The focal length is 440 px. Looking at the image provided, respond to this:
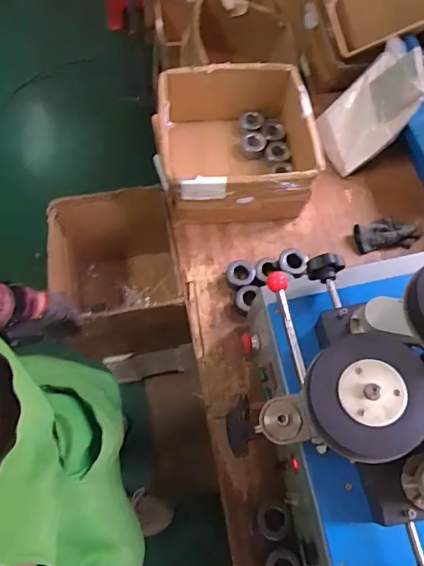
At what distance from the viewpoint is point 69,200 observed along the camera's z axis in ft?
3.444

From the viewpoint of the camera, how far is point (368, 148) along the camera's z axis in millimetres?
1072

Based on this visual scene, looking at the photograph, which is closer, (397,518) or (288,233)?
(397,518)

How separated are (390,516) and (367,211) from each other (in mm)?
714

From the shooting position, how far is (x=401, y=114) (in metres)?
1.007

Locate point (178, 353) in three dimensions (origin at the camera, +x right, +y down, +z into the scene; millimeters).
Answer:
(-115, 241, 1513)

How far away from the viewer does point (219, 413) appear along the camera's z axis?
874 millimetres

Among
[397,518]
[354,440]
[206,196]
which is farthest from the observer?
[206,196]

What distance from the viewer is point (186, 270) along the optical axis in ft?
3.276

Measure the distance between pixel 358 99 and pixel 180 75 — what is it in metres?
0.439

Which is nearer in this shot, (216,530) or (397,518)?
(397,518)

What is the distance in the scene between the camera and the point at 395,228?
1028mm

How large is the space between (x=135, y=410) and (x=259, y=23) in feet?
4.215

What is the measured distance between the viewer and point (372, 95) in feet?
3.455

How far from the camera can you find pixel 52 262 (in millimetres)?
1085

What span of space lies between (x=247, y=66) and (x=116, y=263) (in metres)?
0.642

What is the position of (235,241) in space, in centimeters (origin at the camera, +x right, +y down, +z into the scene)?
(5.4, -9.5, 102.4)

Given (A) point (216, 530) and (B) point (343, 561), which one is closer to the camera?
(B) point (343, 561)

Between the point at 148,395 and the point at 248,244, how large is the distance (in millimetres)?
705

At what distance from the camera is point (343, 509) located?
0.636m

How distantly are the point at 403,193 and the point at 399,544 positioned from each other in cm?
81.6

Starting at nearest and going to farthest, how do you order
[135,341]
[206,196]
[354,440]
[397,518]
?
1. [354,440]
2. [397,518]
3. [206,196]
4. [135,341]

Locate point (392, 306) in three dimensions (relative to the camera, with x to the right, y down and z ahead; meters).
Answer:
(0.254, 0.033, 0.625)
